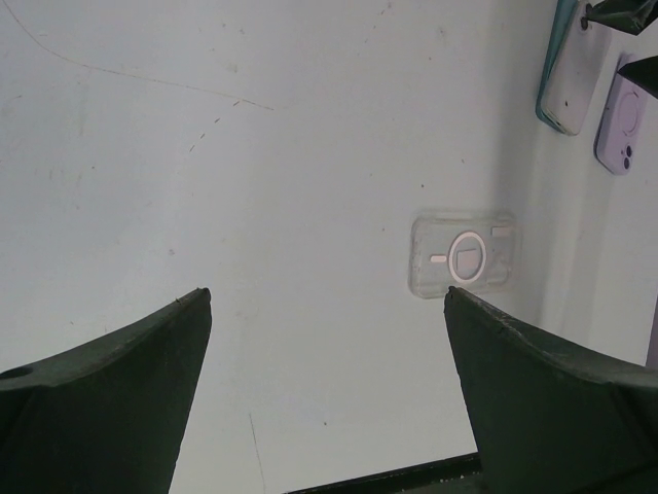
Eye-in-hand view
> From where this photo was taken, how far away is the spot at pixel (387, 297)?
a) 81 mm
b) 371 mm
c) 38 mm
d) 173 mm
b
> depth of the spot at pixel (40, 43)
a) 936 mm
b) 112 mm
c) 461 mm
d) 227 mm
d
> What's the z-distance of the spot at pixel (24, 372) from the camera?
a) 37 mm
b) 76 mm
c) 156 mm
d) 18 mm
b
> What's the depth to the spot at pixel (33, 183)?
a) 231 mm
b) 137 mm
a
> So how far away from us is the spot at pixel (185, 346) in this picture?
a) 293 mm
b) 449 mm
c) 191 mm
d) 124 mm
d
